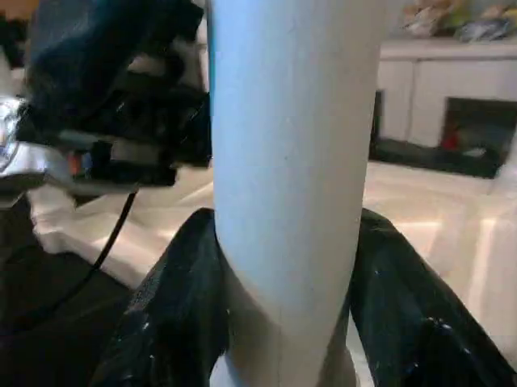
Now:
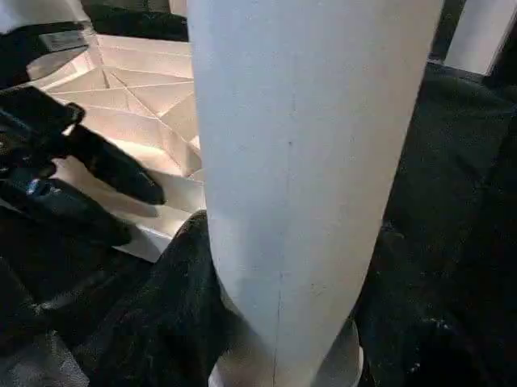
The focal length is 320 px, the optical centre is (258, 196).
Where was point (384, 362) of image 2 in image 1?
on the gripper
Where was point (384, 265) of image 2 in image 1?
on the gripper
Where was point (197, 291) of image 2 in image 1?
on the gripper
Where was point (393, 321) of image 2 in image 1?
on the gripper
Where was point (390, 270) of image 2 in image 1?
on the gripper
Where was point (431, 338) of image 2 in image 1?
on the gripper
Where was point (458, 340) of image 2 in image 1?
on the gripper
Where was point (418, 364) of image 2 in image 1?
on the gripper
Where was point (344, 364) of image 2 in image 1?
on the gripper
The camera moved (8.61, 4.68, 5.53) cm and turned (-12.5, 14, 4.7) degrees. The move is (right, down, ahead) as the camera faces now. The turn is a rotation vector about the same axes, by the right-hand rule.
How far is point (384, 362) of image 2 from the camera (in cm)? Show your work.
In image 1: it moves with the camera, so can't triangulate
Estimated depth ~ 6.6 cm
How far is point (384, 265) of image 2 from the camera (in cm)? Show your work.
In image 1: it moves with the camera, so can't triangulate
Estimated depth ~ 7.0 cm
